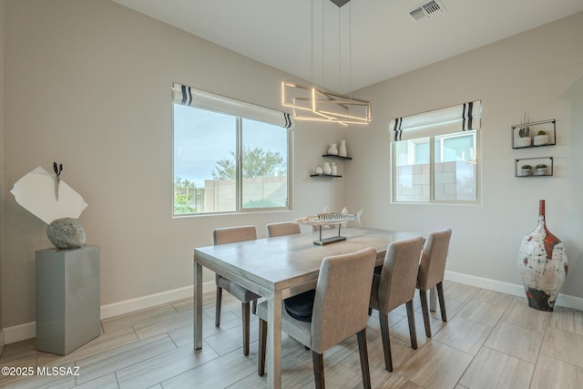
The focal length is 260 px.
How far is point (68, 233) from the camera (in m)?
1.92
